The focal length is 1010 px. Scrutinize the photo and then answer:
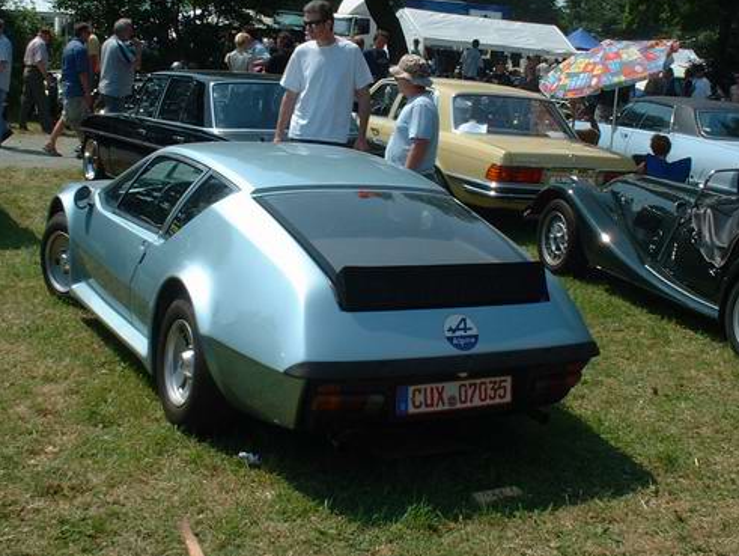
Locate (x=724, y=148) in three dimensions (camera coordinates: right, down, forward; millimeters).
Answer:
(3748, -1368, 10824)

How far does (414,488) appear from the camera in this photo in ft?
13.8

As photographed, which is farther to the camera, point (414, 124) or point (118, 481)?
point (414, 124)

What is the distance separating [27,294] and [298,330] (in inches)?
136

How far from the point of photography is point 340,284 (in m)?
4.03

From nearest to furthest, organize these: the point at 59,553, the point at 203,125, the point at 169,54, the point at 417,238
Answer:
the point at 59,553 → the point at 417,238 → the point at 203,125 → the point at 169,54

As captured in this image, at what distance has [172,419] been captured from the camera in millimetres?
4613

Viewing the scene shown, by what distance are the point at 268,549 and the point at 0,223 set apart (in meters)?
6.28

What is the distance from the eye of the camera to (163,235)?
4934 mm

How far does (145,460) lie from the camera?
169 inches

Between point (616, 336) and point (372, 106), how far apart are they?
18.5ft

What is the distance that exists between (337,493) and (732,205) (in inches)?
157

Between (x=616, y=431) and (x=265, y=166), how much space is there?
2.17 m

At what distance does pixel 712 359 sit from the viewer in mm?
6489

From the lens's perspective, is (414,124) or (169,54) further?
(169,54)

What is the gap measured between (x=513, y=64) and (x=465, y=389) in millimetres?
37640

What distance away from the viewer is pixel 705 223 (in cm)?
690

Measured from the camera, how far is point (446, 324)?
4129 mm

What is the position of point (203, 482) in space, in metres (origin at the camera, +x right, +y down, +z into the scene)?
(-0.68, 0.84, 4.13)

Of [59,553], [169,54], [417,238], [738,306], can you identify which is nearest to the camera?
[59,553]

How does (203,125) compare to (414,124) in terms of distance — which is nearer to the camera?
(414,124)

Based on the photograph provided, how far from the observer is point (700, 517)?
13.9ft

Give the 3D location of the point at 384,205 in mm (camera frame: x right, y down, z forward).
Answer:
(70, -338, 4744)
